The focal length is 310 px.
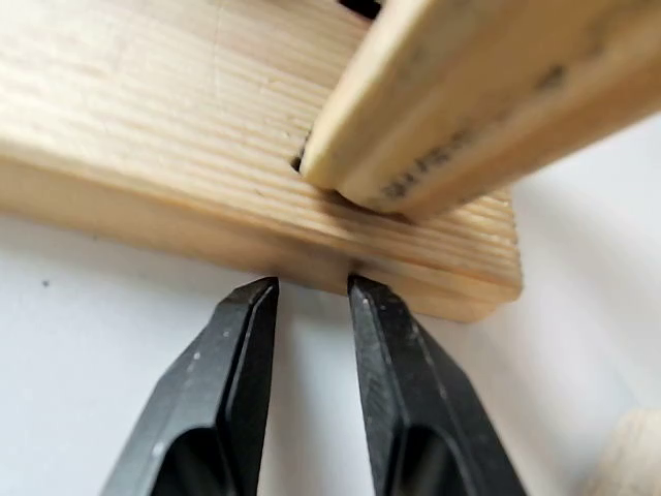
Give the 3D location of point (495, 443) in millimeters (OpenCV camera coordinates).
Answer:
(28, 29, 52)

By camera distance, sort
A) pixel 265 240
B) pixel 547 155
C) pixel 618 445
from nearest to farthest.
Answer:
pixel 547 155
pixel 265 240
pixel 618 445

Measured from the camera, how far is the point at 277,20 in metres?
0.108

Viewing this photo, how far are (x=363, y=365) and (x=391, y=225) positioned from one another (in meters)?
0.041

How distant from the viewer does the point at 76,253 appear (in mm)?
86

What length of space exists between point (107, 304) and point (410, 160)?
8.5 cm

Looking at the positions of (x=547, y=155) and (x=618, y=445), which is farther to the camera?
(x=618, y=445)

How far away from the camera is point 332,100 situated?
0.252 feet

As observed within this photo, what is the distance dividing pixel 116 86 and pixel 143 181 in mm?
29

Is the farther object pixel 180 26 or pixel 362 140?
pixel 180 26

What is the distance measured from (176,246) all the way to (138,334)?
0.083ft

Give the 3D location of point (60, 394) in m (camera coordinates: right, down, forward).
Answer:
(-0.063, 0.031, 0.074)

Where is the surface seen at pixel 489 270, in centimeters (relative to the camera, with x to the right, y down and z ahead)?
(5.3, 0.1, 10.2)

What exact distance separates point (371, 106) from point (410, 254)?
45 mm

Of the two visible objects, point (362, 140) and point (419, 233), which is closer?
point (362, 140)

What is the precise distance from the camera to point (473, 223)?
0.352 feet

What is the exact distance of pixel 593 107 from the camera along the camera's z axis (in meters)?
0.054

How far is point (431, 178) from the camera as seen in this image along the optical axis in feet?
0.246

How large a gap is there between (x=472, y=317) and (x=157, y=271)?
108 millimetres

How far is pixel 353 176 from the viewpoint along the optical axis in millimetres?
81

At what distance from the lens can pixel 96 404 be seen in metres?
0.075

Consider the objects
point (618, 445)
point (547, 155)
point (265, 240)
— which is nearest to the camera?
point (547, 155)

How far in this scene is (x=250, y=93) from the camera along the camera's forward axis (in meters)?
0.093
